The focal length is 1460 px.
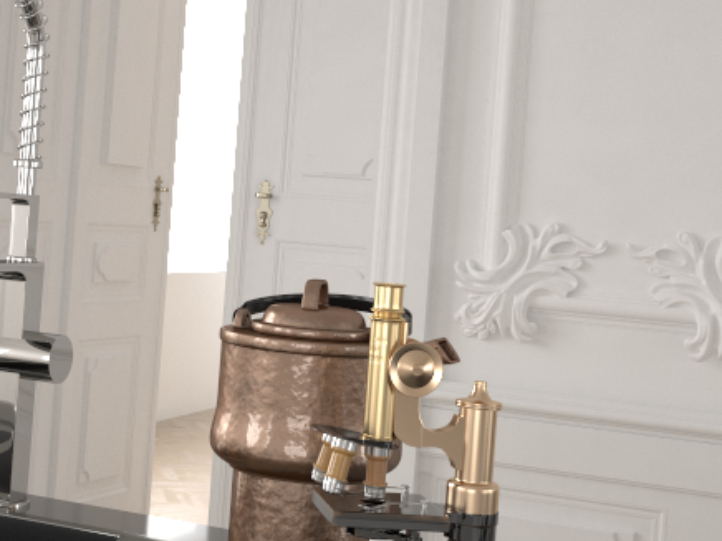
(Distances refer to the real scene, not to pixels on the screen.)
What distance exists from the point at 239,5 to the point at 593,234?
5833 mm

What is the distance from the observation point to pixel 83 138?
4.85 metres

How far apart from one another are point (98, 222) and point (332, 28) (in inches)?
43.3

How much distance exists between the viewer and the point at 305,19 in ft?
15.0

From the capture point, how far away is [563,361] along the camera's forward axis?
377 centimetres

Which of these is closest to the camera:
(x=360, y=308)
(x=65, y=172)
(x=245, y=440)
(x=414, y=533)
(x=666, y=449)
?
(x=414, y=533)

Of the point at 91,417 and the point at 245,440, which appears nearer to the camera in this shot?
the point at 245,440

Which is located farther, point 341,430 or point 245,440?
point 245,440

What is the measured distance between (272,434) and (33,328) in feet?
1.36

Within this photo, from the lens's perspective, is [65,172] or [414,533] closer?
[414,533]

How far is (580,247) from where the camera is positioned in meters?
3.74

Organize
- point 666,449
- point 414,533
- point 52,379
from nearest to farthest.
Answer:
point 414,533
point 52,379
point 666,449

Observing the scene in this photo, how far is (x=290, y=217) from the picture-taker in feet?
15.1

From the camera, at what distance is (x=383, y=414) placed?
1115 millimetres

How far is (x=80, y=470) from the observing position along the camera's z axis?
197 inches

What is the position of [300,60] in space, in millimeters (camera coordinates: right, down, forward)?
(-189, -660, 4582)

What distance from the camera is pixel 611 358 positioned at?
3739mm

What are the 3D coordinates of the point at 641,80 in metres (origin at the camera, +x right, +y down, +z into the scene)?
(0.69, -0.47, 3.71)

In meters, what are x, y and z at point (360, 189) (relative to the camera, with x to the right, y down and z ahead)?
(0.00, -0.25, 4.53)

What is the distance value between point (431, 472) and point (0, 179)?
5.29 feet

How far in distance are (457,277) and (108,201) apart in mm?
1641

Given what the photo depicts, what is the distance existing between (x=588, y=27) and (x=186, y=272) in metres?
4.86

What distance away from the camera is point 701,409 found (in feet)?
12.1
